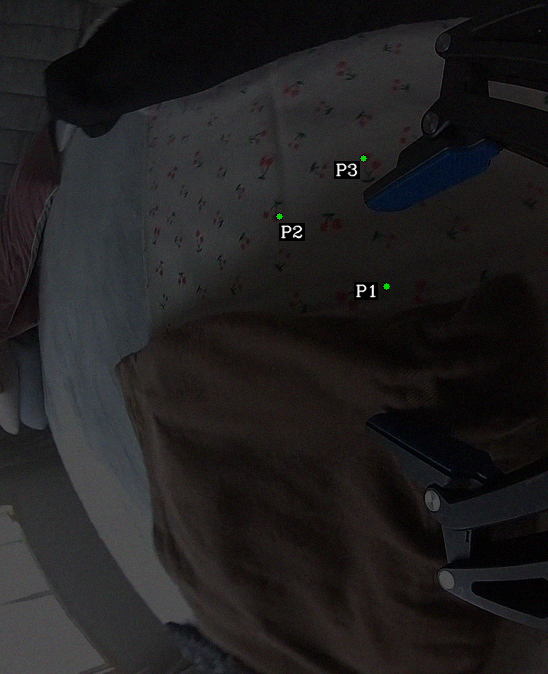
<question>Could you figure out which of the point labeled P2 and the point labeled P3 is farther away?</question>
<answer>The point labeled P2 is further away.</answer>
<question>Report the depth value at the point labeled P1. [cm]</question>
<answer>Somewhere near 13.9 cm.</answer>
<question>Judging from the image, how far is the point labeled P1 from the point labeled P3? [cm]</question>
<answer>Approximately 6.9 cm.</answer>
